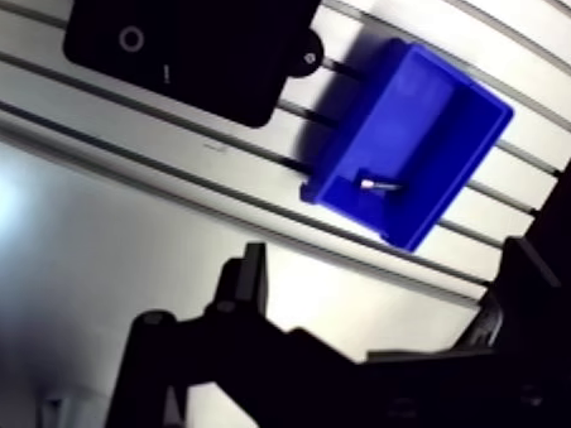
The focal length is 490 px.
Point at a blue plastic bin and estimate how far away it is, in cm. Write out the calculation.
Pixel: (426, 121)
Edges: (346, 113), (466, 183)
Span in the image = sqrt((466 - 346)**2 + (183 - 113)**2) = 139 px
True span ~ 11.5 cm
Distance from the camera = focal length * true span / span in the image = 490 * 11.5 / 139 = 40.5 cm
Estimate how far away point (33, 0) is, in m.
0.375
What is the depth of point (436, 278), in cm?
51.3
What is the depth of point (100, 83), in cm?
41.5
